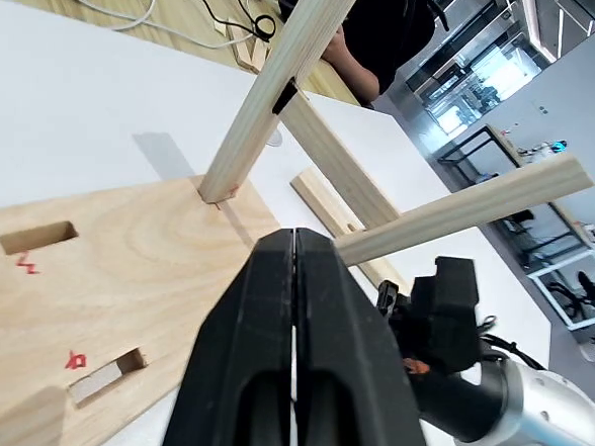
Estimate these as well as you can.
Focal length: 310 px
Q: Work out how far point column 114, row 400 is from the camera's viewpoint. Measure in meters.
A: Depth: 0.162 meters.
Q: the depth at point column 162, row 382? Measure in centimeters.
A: 17.8 centimeters or so.
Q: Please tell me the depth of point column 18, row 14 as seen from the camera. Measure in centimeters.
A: 28.3 centimeters.
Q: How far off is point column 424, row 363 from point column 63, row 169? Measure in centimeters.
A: That's roughly 28.9 centimeters.
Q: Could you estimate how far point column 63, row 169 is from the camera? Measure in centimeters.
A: 23.4 centimeters, roughly.
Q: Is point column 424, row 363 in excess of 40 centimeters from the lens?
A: nope
